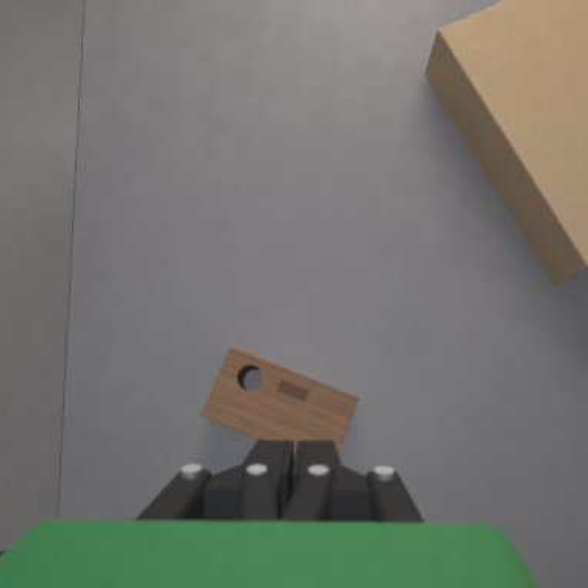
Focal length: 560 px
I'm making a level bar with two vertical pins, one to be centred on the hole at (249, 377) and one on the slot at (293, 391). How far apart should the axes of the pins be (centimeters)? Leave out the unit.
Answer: 3.0
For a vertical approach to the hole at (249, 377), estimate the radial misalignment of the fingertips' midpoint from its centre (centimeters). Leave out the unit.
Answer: 5.7
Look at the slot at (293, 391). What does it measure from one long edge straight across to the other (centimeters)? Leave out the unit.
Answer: 0.8
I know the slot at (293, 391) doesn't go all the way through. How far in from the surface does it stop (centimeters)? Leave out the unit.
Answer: 0.7
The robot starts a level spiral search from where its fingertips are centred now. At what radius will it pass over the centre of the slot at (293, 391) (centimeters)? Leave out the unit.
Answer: 3.4
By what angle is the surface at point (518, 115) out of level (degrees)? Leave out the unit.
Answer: 0
